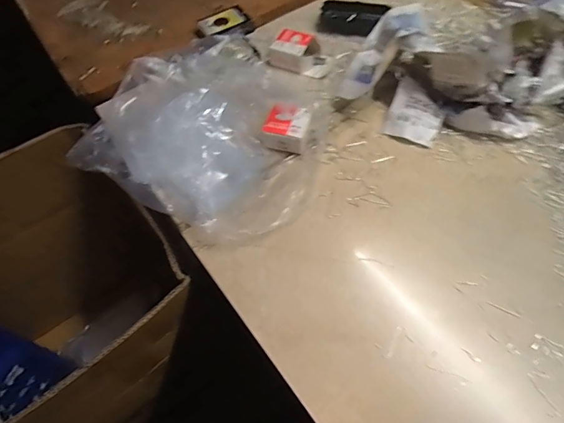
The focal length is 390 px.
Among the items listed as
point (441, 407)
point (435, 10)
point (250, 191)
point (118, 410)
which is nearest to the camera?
point (441, 407)

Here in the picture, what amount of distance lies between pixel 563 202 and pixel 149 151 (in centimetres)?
48.0

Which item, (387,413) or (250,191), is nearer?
(387,413)

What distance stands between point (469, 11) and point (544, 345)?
1.745ft

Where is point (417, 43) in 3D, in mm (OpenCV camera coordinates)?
(166, -206, 475)

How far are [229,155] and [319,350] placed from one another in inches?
9.13

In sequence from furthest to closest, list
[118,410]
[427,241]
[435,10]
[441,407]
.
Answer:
[435,10], [118,410], [427,241], [441,407]

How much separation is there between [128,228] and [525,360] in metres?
0.691

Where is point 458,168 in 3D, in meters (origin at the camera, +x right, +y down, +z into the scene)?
(0.215, -0.052, 0.472)

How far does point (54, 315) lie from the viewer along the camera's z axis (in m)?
0.816

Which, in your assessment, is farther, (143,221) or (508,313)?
(143,221)

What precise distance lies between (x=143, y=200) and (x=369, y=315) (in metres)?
0.283

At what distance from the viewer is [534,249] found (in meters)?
0.409

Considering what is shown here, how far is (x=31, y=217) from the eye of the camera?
2.081 feet

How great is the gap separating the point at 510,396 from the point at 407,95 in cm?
36.0

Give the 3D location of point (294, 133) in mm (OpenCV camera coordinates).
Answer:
(15, -96, 477)

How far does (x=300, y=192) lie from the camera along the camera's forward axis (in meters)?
0.452

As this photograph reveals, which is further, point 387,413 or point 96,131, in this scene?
point 96,131

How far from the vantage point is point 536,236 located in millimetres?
416

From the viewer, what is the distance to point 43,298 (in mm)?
756

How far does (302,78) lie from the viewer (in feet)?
1.858

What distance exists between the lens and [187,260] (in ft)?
2.883

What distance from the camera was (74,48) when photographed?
2.033 feet
